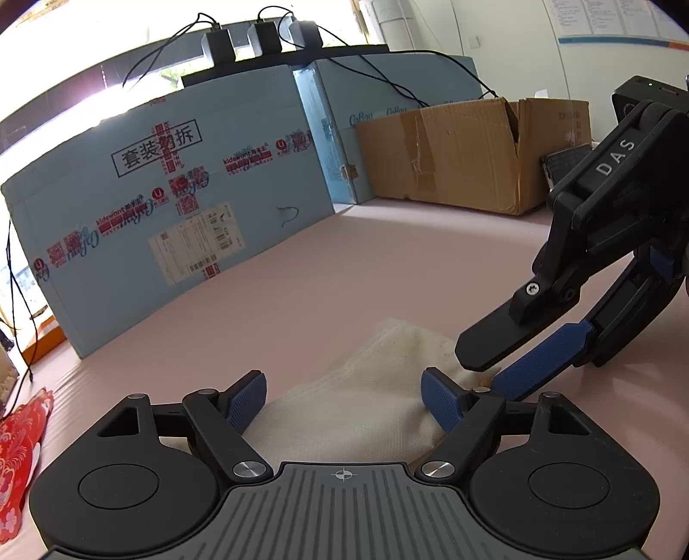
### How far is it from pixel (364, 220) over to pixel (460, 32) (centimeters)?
221.8 centimeters

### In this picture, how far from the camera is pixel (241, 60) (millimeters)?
386 millimeters

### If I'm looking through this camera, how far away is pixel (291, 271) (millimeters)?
372 millimeters

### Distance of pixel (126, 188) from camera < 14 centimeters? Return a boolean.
false

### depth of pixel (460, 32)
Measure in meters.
1.576 meters

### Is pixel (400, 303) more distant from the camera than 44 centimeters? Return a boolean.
false

